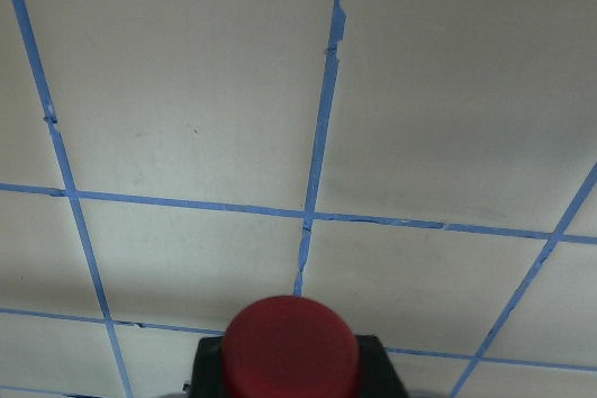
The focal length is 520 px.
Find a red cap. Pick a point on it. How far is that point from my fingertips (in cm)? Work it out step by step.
Where the fingertips would meet: at (287, 366), depth ≈ 16.0 cm
Red cap: at (290, 352), depth ≈ 13.5 cm
Ahead = object depth - fingertip depth = 13.5 - 16.0 = -2.5 cm
Right of the fingertips ≈ -0.1 cm
Down from the fingertips ≈ -1.3 cm
Total distance = sqrt(ahead^2 + right^2 + down^2) = sqrt((-2.5)^2 + (-0.1)^2 + (-1.3)^2) = 2.8 cm
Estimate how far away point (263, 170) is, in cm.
48.2
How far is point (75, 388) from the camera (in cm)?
83.4
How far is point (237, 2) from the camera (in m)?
0.375
